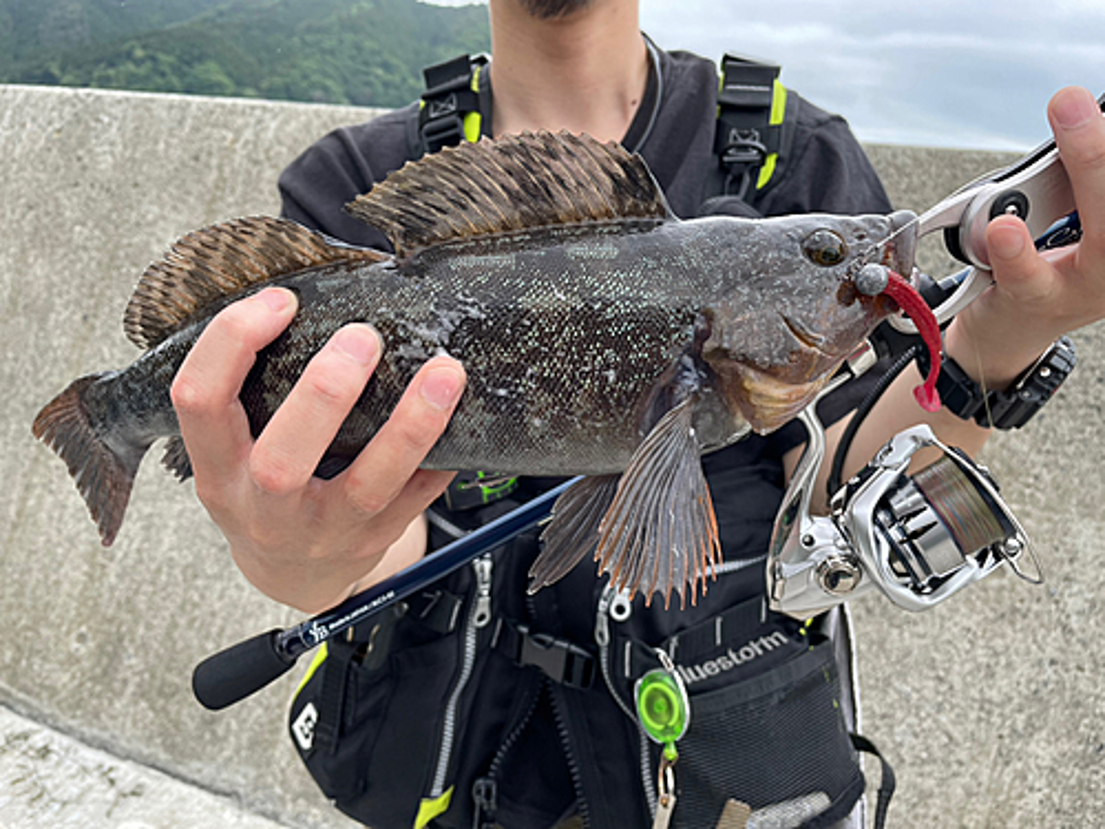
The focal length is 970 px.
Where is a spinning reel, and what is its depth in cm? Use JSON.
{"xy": [891, 529], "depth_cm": 45.0}
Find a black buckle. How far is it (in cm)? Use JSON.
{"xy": [555, 657], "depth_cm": 54.4}
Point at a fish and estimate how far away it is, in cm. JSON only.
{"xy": [524, 332], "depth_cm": 39.2}
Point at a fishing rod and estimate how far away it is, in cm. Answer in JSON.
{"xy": [352, 611], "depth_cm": 50.4}
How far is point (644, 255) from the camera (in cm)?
39.2
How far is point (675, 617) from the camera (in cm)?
52.2
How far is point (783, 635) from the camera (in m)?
0.517
